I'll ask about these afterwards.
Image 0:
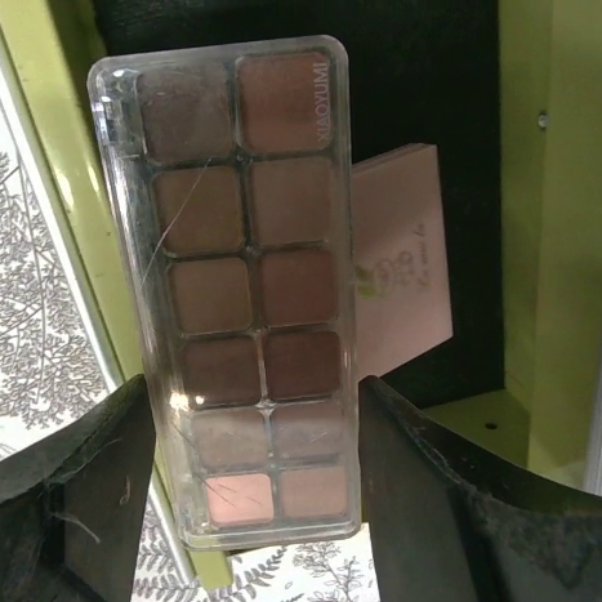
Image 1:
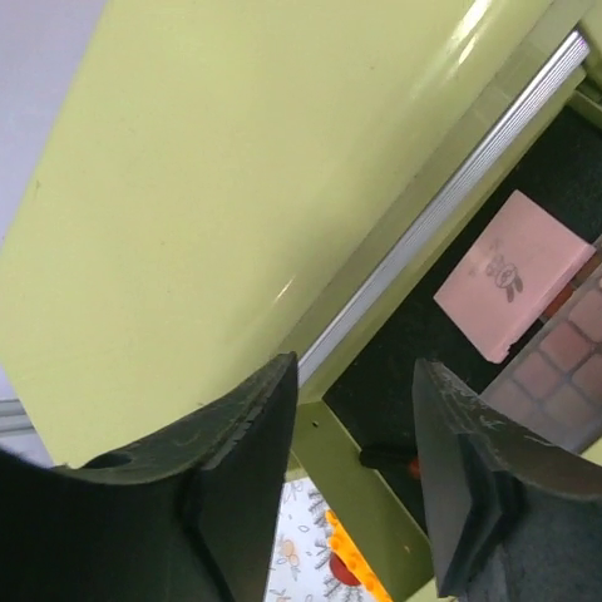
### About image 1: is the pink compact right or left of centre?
right

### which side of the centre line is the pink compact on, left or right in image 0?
right

